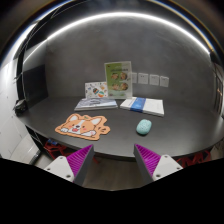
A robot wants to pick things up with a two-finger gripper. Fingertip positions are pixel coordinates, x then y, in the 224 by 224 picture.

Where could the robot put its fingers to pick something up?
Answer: [[136, 125], [151, 130]]

